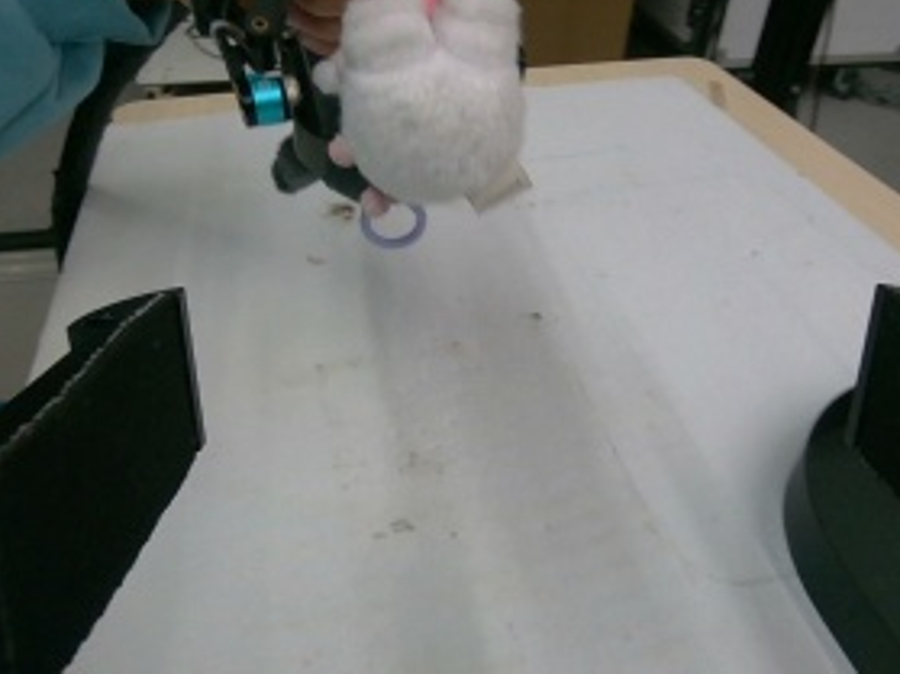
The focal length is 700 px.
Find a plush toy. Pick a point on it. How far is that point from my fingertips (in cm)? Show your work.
Where the fingertips would meet: at (503, 327), depth ≈ 11.2 cm
Plush toy: at (420, 69), depth ≈ 16.1 cm
Forward = object depth − fingertip depth = 16.1 − 11.2 = 4.9 cm
Right of the fingertips ≈ -1.5 cm
Down from the fingertips ≈ -5.6 cm
Total distance = √(forward² + right² + down²) = √(4.9² + (-1.5)² + (-5.6)²) = 7.6 cm
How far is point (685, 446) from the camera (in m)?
0.318
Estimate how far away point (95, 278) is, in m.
0.406
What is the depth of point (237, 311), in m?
0.385
